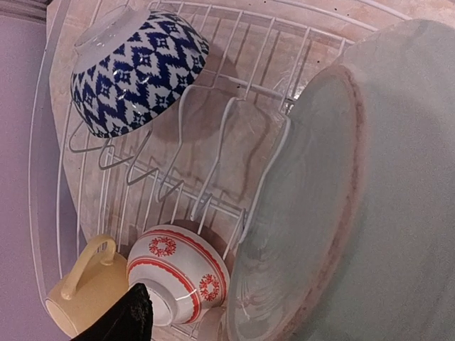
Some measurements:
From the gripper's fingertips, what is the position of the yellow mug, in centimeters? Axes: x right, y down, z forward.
(-14.2, 6.9, 13.0)
